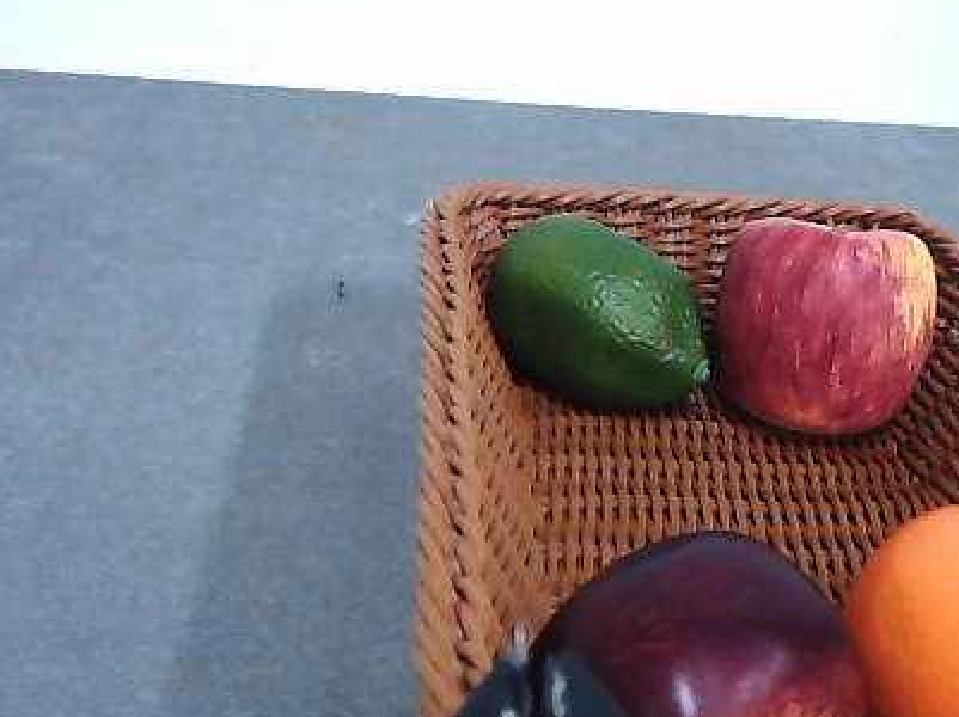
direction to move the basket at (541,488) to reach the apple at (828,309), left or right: right
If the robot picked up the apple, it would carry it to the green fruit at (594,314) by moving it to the left in the frame.
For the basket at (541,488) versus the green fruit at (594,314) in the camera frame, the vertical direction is down.
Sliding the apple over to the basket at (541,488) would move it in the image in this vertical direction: down.
